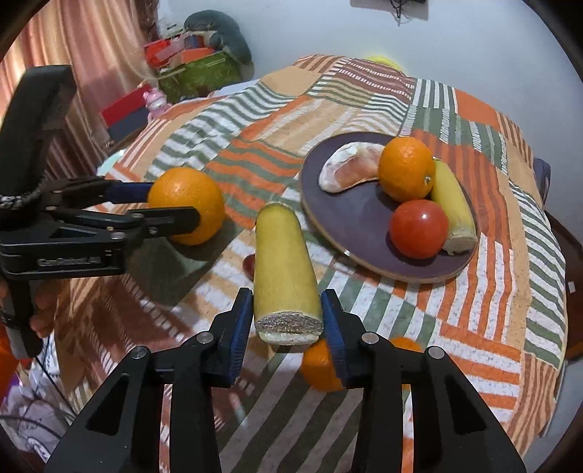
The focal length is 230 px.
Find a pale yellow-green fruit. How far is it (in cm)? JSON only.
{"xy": [286, 298], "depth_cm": 10.0}
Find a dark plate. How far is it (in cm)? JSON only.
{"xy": [353, 219], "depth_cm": 19.3}
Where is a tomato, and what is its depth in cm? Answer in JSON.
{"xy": [418, 225], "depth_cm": 14.3}
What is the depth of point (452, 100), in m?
0.321
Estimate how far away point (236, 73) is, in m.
1.277
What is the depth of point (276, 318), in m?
0.096
